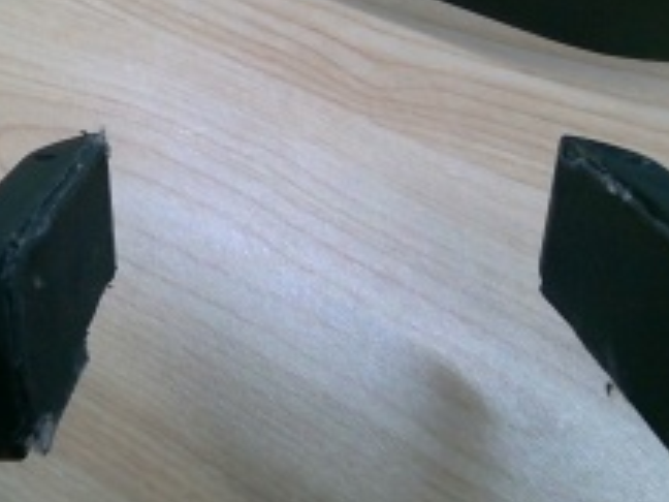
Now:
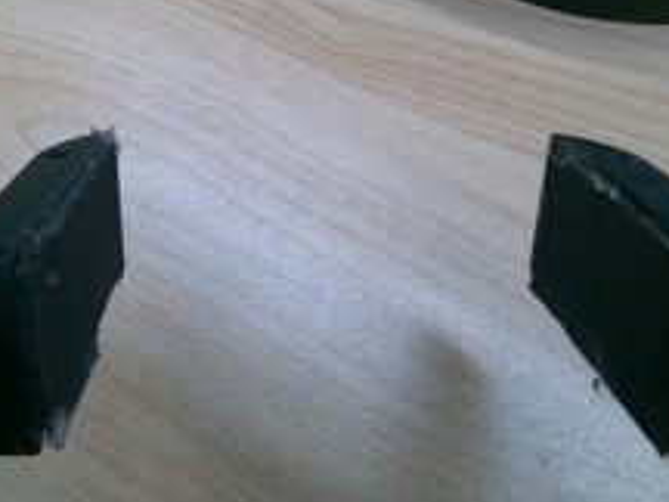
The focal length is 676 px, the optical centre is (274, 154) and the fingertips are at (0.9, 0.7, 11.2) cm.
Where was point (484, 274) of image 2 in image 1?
[527, 320]
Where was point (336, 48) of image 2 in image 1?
[374, 92]
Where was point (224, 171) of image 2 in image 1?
[267, 220]
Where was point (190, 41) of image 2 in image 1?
[230, 89]
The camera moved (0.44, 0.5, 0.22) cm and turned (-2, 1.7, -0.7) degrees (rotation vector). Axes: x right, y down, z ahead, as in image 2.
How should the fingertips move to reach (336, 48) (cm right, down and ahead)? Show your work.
Match in image 1: (374, 92)
Lens distortion: small
Corrected for the turn = (374, 92) rotated by (2, -1.7, 0.7) degrees = (355, 70)
Disparity in y = 70 - 48 = 22 px
Pixels from centre = 70 - 154 = -84 px
Depth = (focal length * move down - pixels from centre * move ahead) / disparity = (676 * 0.5 - (-84) * 0.22) / 22 = (338 - (-18.48)) / 22 = 356.48 / 22 = 16.2 cm
Right of the camera = (x - centre x) * depth / focal length = (336 - 274) * 16.2 / 676 = 1.5 cm
Down from the camera = (y - centre y) * depth / focal length = (48 - 154) * 16.2 / 676 = -2.5 cm
From the fingertips = (right, down, depth) - fingertips = (1.5, -2.5, 16.2) - (0.9, 0.7, 11.2) = (0.6, -3.2, 5.0) cm
Would closing now pinch that exact spot? no
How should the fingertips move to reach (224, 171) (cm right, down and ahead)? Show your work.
Match in image 1: (267, 220)
Lens distortion: small
Corrected for the turn = (267, 220) rotated by (2, -1.7, 0.7) degrees = (246, 196)
Disparity in y = 196 - 171 = 25 px
Pixels from centre = 196 - 154 = 42 px
Depth = (focal length * move down - pixels from centre * move ahead) / disparity = (676 * 0.5 - 42 * 0.22) / 25 = (338 - 9.24) / 25 = 328.76 / 25 = 13.2 cm
Right of the camera = (x - centre x) * depth / focal length = (224 - 274) * 13.2 / 676 = -1.0 cm
Down from the camera = (y - centre y) * depth / focal length = (171 - 154) * 13.2 / 676 = 0.3 cm
From the fingertips = (right, down, depth) - fingertips = (-1.0, 0.3, 13.2) - (0.9, 0.7, 11.2) = (-1.9, -0.4, 2.0) cm
Would closing now pinch that exact spot? no
